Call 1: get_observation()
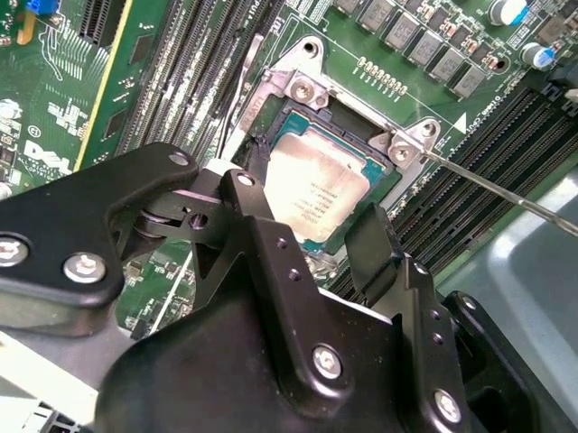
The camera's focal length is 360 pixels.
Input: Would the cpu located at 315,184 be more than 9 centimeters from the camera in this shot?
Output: Yes.
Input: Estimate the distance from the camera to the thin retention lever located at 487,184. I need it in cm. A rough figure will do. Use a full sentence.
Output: The thin retention lever located at 487,184 sits about 15 centimeters away.
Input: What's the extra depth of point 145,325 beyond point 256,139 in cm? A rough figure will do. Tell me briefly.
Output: Estimated 7 centimeters.
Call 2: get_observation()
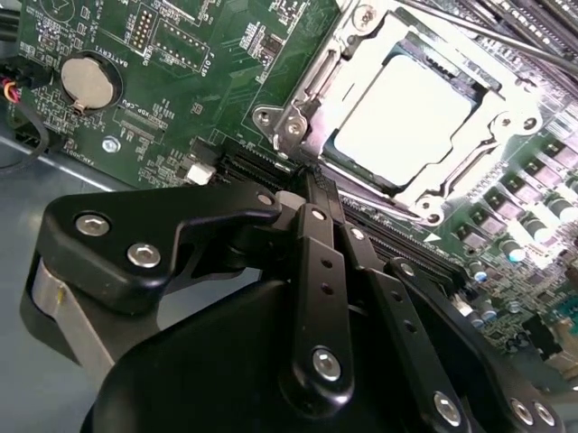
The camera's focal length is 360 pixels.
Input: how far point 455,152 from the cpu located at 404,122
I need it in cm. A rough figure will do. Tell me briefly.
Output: About 3 centimeters.
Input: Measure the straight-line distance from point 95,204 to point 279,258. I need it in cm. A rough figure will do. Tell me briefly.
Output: Roughly 6 centimeters.
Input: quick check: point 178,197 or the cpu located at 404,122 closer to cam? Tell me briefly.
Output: Should be point 178,197.
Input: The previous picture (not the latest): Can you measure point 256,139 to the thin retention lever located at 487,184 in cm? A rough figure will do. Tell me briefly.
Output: It's about 10 centimeters.
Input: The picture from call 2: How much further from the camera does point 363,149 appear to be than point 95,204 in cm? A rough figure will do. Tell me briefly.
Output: My estimate is 7 centimeters.
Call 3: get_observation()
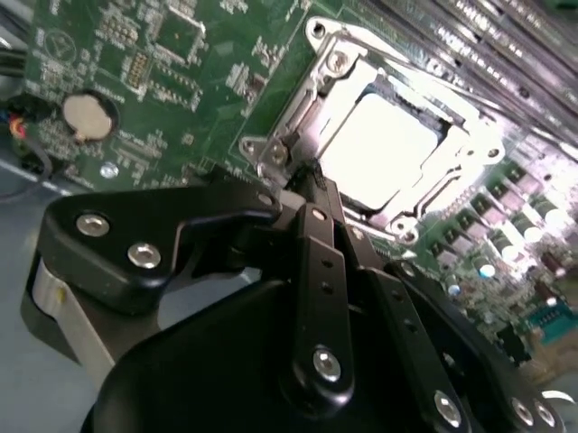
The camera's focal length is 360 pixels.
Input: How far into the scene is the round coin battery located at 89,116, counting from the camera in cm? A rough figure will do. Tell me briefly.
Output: Roughly 15 centimeters.
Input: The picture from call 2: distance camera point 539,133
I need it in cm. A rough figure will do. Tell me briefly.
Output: I'd estimate 15 centimeters.
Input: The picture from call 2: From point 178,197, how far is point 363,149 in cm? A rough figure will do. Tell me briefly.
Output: Around 8 centimeters.
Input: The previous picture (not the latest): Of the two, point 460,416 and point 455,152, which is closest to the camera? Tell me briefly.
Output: Point 460,416, by the look of it.
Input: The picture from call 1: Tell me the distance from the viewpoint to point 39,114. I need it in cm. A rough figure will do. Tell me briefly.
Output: 15 centimeters from the camera.
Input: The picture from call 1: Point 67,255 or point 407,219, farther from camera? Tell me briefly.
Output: Point 407,219, by depth.
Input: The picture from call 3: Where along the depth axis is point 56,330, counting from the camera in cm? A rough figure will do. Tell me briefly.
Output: Approximately 8 centimeters.
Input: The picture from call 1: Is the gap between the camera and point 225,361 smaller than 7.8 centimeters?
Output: Yes.
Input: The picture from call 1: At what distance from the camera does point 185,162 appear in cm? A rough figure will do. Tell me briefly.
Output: Around 11 centimeters.
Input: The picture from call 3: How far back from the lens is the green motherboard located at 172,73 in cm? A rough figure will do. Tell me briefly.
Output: 15 centimeters.
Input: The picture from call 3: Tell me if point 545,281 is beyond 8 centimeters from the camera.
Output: Yes.
